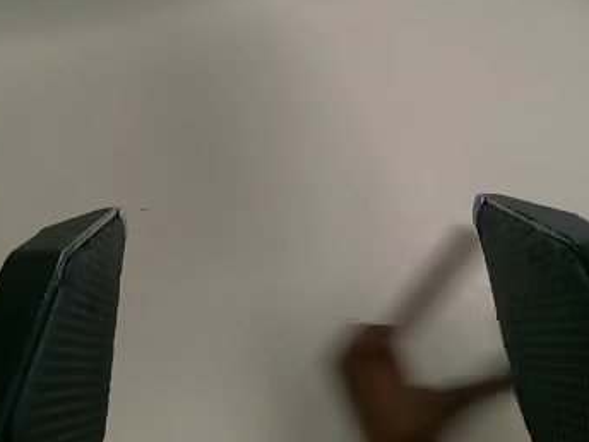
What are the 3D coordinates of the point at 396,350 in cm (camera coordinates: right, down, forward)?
(3.8, 4.9, 26.5)

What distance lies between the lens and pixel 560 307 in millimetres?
80

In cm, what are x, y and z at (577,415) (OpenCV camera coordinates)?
(3.1, 2.1, 7.7)

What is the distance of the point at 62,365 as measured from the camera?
70 mm

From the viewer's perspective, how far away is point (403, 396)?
25.6cm

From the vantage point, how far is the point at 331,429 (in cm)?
25.4

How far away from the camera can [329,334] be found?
0.278m

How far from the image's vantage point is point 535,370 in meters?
0.088

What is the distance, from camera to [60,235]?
0.083 metres

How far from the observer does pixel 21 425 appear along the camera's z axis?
60 millimetres

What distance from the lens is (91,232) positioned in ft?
0.282

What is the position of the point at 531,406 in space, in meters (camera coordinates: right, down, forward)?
(0.030, 0.023, 0.089)
